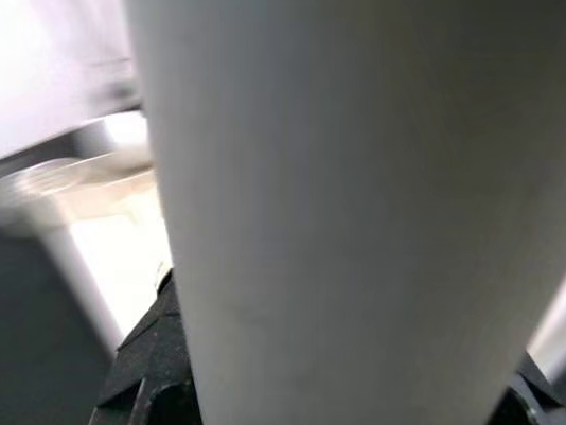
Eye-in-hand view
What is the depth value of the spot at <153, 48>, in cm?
Estimated at 4.6 centimetres.
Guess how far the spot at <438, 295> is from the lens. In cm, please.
The camera is 5.0 centimetres from the spot at <438, 295>.
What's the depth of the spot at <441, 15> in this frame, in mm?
Looks like 38 millimetres.
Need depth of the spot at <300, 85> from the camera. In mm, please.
Maybe 41 millimetres.
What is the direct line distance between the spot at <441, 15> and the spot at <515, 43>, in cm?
Straight line: 0.7 centimetres.
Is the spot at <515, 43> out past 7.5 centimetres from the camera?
No
